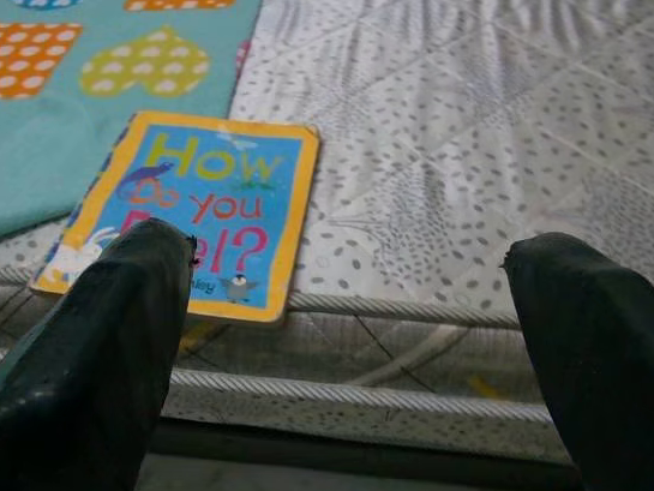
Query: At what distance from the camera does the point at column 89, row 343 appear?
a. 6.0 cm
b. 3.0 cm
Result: a. 6.0 cm
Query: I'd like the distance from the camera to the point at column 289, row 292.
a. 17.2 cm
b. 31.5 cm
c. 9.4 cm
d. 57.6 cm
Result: b. 31.5 cm
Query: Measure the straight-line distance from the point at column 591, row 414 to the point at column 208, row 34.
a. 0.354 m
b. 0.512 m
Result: b. 0.512 m
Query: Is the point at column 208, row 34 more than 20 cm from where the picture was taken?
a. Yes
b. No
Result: a. Yes
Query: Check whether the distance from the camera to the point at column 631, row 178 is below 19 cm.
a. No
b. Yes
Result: a. No
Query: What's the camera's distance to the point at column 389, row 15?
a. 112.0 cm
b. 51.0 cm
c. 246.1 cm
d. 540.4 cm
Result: b. 51.0 cm
